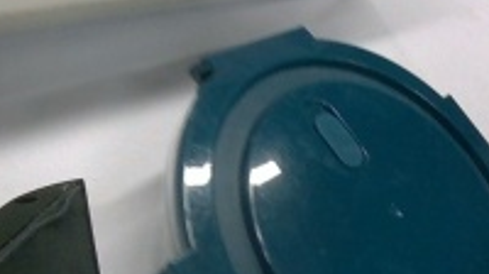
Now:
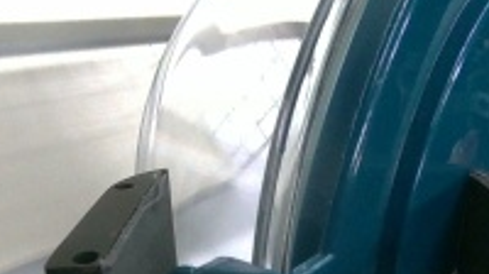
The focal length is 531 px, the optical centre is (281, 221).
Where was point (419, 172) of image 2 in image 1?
moved
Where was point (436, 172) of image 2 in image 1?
moved
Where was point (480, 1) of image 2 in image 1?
moved
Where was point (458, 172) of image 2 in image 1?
moved
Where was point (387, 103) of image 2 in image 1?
moved
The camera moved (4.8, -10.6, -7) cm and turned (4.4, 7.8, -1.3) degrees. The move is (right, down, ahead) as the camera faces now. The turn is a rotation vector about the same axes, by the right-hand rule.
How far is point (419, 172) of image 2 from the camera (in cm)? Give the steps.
In image 1: it moved, so can't triangulate
Depth by eye ≈ 9.1 cm
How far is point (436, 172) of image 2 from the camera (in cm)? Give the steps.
In image 1: it moved, so can't triangulate
Depth by eye ≈ 9.6 cm
